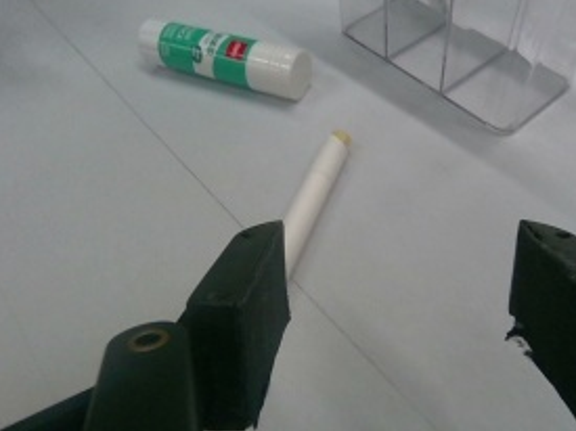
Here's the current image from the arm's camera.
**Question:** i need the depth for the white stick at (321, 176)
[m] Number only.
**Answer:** 0.199

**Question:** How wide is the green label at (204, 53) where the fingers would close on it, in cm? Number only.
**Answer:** 2.1

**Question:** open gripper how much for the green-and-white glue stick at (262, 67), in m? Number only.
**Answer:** 0.024

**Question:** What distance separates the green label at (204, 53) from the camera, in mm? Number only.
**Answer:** 236

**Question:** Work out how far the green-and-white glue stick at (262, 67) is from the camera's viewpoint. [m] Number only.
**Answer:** 0.228

